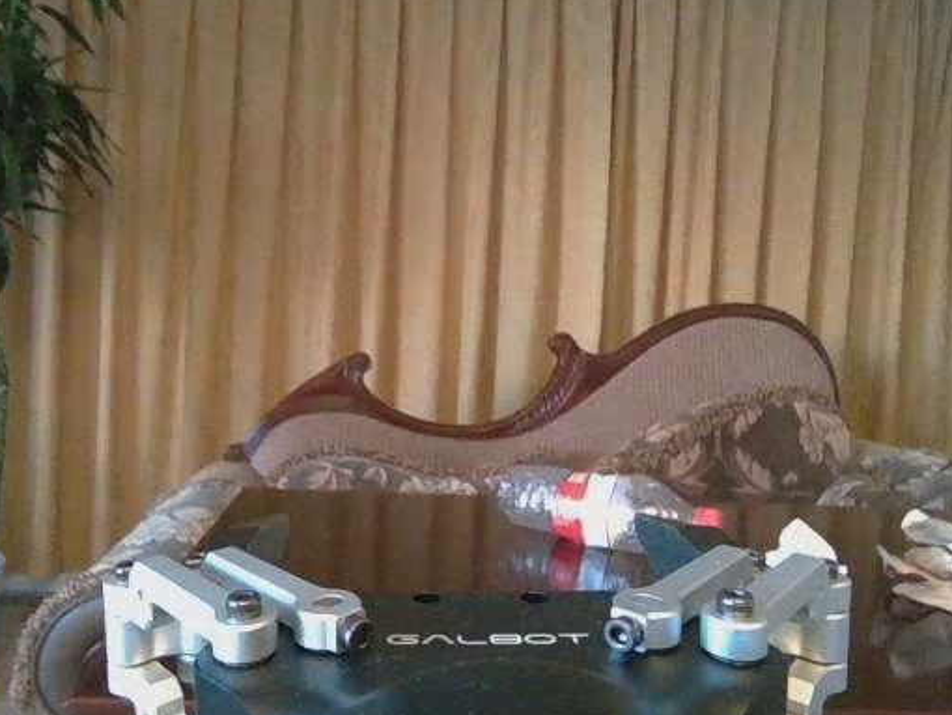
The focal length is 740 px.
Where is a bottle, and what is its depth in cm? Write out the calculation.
Pixel: (592, 508)
Opposite edges: (601, 546), (608, 475)
Span in pixels = √((608 − 601)² + (546 − 475)²) = 71 px
Physical span ≈ 6.3 cm
Depth = focal length × physical span / span in pixels = 740 × 6.3 / 71 = 65.7 cm
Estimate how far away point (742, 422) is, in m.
1.785
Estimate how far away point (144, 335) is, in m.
2.462
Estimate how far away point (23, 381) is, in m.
2.416
